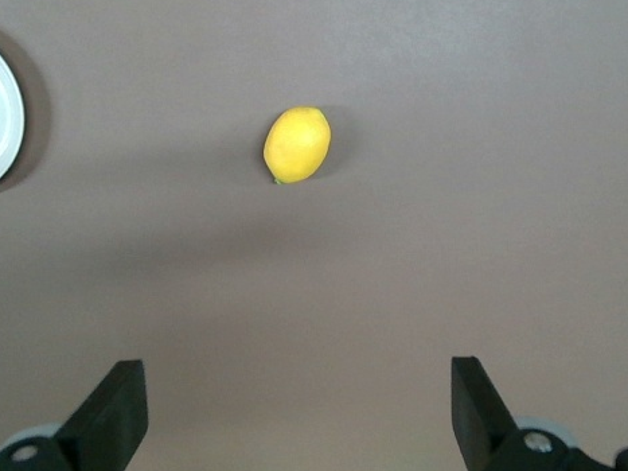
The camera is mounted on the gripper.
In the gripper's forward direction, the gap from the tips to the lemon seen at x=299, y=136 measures 0.368 m.
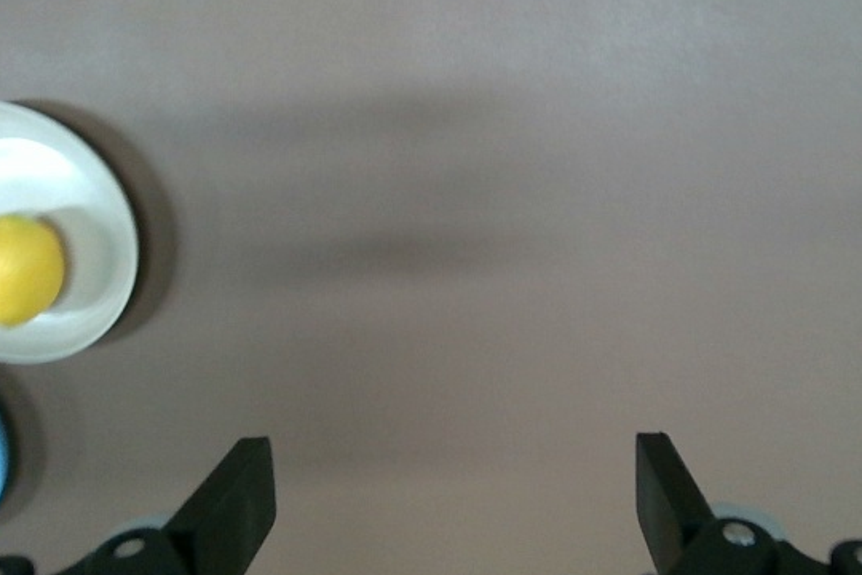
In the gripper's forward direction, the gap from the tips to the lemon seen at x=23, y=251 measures 0.265 m.
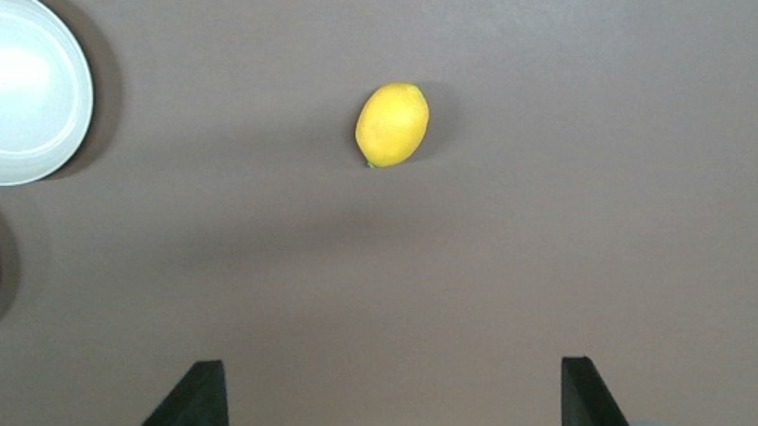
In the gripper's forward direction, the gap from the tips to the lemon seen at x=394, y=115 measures 0.368 m.
